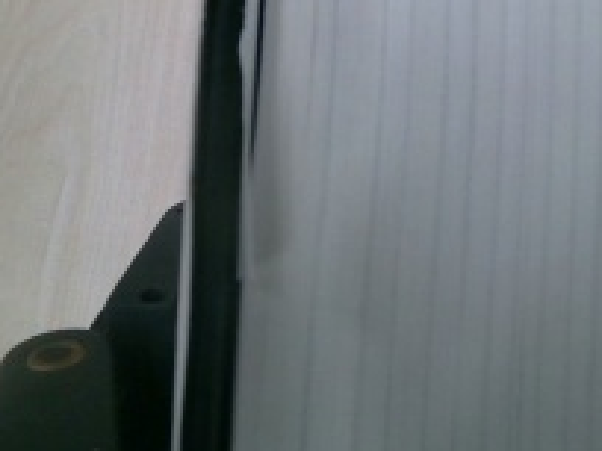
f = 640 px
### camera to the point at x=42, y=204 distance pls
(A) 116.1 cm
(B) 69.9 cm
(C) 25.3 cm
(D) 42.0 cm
C

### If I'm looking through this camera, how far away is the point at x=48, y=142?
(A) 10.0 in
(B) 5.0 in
A

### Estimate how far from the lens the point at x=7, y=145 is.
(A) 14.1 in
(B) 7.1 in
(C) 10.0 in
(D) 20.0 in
C

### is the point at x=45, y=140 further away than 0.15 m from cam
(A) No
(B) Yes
B

